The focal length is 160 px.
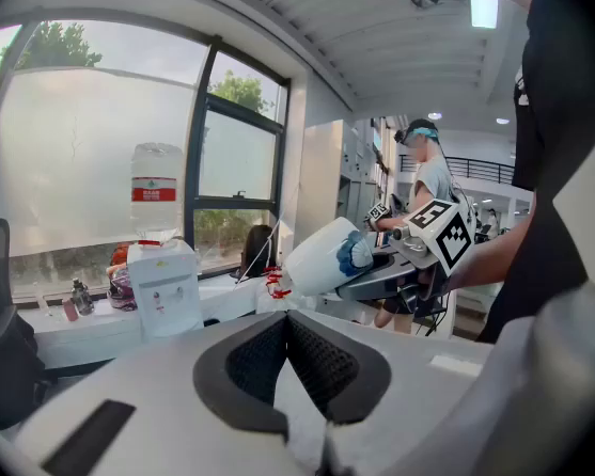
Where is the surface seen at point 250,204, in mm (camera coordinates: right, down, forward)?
(-453, -324, 1493)

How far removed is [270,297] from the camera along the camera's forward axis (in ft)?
3.548

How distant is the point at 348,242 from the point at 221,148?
141.1 centimetres

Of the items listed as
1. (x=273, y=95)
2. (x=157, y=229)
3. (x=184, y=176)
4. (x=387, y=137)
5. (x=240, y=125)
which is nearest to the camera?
(x=157, y=229)

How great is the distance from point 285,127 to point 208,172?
97.8cm

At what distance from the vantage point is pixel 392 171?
18.579ft

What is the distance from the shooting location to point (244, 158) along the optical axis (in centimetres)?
133.5

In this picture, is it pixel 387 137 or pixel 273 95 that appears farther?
pixel 387 137

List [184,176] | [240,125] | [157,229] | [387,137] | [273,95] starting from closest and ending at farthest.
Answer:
[157,229]
[184,176]
[240,125]
[273,95]
[387,137]

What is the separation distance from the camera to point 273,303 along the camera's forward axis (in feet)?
3.476

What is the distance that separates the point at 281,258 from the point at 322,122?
1610 millimetres

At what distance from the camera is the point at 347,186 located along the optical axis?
1470 millimetres

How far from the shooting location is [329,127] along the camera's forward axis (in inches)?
48.54

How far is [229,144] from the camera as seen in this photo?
1187 mm

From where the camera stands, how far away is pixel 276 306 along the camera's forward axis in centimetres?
105.5

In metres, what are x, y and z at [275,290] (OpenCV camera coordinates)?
(-0.154, 0.372, 1.098)

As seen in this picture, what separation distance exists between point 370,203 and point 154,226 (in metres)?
1.616

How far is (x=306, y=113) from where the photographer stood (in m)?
1.373

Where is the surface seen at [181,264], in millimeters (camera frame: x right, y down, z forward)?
(-523, 125, 627)

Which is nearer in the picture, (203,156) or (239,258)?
(203,156)

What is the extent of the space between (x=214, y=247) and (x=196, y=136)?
38.22 inches

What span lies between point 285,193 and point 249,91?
1.155 m

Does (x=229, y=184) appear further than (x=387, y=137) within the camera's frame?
No
